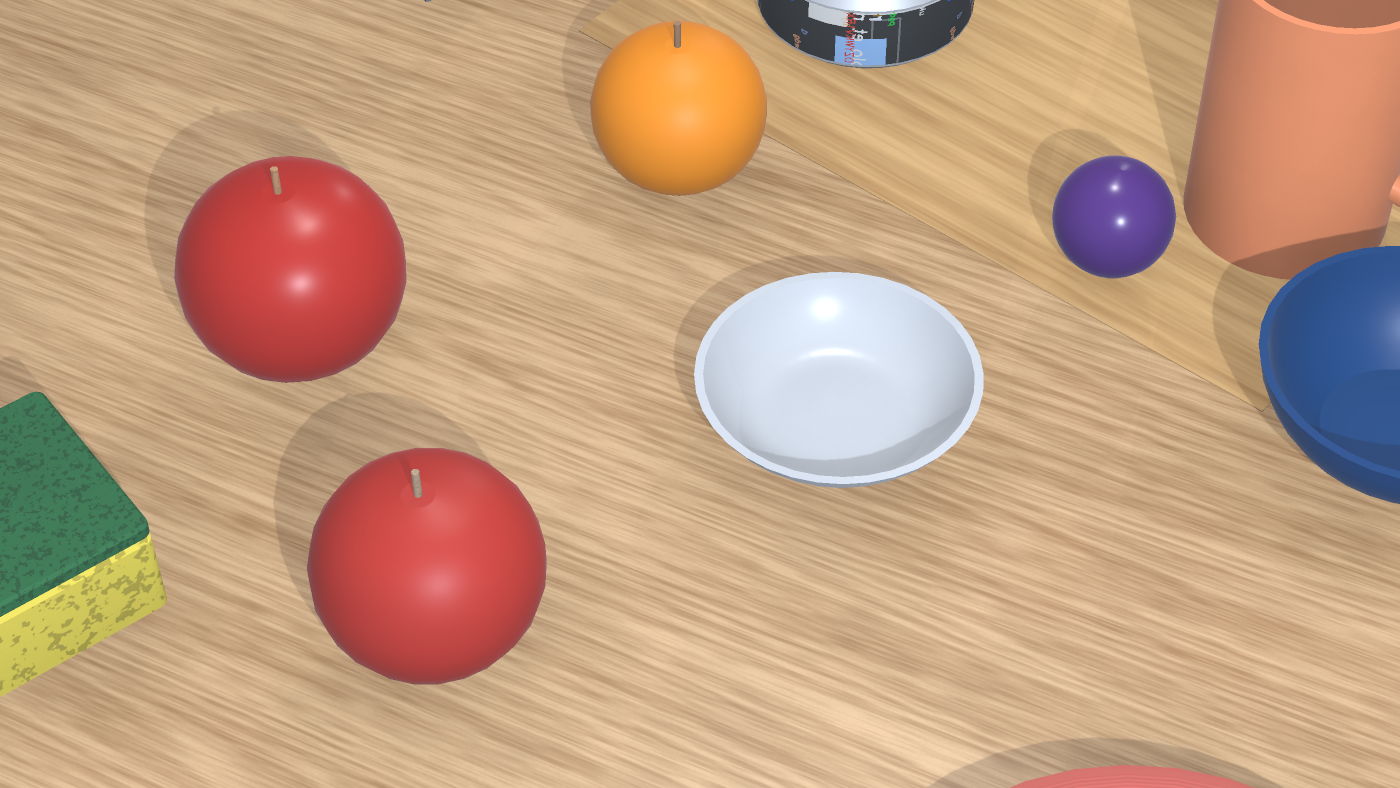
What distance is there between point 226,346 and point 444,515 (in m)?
0.132

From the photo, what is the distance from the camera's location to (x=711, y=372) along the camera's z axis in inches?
34.12

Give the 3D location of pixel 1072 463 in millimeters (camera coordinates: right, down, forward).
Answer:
(123, 23, 862)

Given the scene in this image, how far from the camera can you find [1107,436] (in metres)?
0.870

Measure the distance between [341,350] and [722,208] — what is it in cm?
16.3

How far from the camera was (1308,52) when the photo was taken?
846 mm

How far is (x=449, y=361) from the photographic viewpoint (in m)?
0.896

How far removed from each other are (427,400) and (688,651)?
13.9cm

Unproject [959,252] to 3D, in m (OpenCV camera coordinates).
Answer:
(0.093, -0.051, 0.930)

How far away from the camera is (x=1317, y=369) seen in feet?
2.876

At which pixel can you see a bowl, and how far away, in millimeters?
(838, 379), 883 millimeters

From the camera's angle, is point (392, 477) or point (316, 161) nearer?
point (392, 477)

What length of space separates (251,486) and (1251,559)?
326mm

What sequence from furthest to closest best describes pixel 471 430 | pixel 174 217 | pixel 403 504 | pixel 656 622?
1. pixel 174 217
2. pixel 471 430
3. pixel 656 622
4. pixel 403 504

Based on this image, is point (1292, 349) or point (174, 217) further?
point (174, 217)

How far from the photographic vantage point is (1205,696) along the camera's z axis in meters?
0.798

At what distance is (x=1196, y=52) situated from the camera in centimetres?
100.3

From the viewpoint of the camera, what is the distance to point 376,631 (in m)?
0.763
